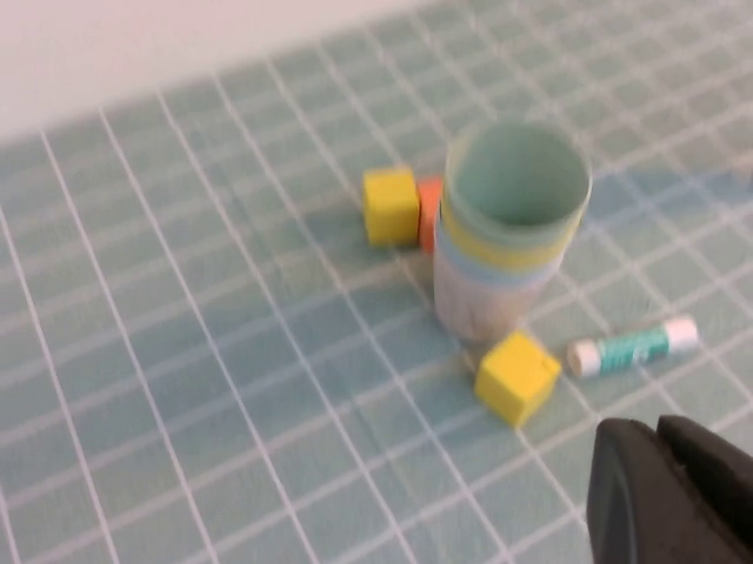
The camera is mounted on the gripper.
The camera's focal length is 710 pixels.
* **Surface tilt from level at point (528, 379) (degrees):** 3
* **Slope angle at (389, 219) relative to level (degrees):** 89
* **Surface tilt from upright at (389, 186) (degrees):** 88
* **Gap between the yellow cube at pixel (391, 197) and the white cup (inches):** 2.6
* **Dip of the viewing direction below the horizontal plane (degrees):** 55
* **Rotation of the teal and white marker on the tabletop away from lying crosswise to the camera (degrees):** 16
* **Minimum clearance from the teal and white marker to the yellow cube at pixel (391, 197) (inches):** 5.2
